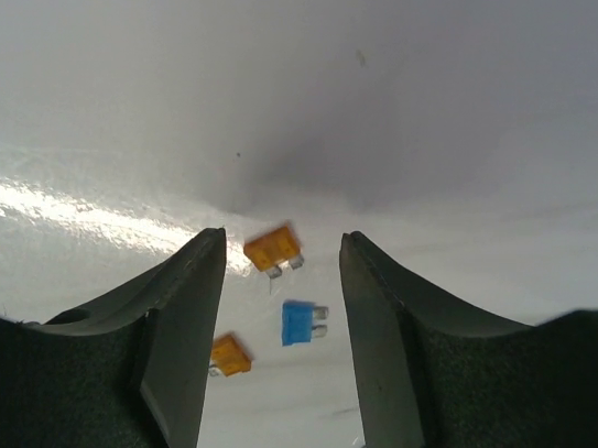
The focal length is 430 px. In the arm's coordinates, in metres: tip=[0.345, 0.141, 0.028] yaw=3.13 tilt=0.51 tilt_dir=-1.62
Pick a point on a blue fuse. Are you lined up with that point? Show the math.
Blue fuse: at (301, 315)
Where the gripper would land: (274, 219)
Gap right in the image ≈ 0.010 m
Gap up in the image ≈ -0.044 m
Image right, in the arm's axes = (cos(yaw), sin(yaw)) = (cos(3.13), sin(3.13)) = (-1.000, 0.012)
Image up, in the arm's axes = (-sin(yaw), cos(yaw)) = (-0.012, -1.000)
Move = gap right · image right + gap up · image up = 0.010 · (-1.000, 0.012) + (-0.044) · (-0.012, -1.000) = (-0.009, 0.044) m
New position = tip + move = (0.345, 0.141) + (-0.009, 0.044) = (0.336, 0.185) m
Length of the move = √((-0.009)² + 0.044²) = 0.045 m
Lined up (within 0.02 m)? 0.045 ≥ 0.02, so no
